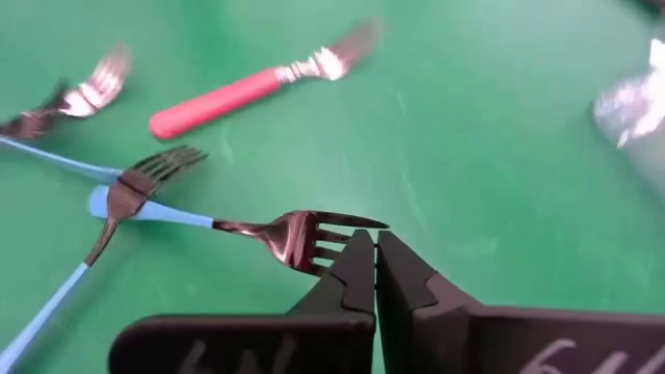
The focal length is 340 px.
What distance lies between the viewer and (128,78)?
0.251 metres

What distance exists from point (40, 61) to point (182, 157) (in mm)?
144

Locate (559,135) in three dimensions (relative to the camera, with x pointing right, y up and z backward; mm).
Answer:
(173, 41, -261)

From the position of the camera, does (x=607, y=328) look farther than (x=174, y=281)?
No

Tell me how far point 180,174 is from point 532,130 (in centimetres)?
26.1

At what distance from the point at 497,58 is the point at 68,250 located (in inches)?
13.67

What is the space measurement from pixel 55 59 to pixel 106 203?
137mm

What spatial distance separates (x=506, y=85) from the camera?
280mm

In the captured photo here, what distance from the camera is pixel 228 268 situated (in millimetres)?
198

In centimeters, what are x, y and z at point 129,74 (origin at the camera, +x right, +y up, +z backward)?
(-15.8, 8.6, -25.3)

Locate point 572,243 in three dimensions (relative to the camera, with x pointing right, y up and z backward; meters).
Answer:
(0.156, -0.037, -0.222)

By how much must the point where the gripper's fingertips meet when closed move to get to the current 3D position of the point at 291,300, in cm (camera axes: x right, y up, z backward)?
(-3.7, -4.6, -8.3)

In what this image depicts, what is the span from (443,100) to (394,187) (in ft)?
0.299

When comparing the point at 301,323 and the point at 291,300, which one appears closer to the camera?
the point at 301,323

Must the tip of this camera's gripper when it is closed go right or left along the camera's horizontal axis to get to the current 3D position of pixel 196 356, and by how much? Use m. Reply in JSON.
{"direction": "left", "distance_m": 0.025}

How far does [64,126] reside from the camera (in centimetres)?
23.0

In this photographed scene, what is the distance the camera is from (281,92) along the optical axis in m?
0.258

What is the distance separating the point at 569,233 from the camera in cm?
22.5

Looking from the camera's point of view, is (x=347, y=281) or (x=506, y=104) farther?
(x=506, y=104)

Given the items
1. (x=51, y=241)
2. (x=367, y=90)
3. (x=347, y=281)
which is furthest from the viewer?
(x=367, y=90)

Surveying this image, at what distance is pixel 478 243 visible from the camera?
0.217m

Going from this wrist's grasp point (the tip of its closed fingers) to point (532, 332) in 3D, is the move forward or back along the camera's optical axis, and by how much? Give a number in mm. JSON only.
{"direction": "back", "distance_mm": 76}

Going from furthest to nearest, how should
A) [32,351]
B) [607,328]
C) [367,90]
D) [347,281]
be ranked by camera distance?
[367,90] → [32,351] → [347,281] → [607,328]

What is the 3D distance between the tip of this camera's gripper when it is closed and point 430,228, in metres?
0.121

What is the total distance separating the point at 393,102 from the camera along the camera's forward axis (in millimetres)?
263

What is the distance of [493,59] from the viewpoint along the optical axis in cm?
29.2

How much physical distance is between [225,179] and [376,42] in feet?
0.575
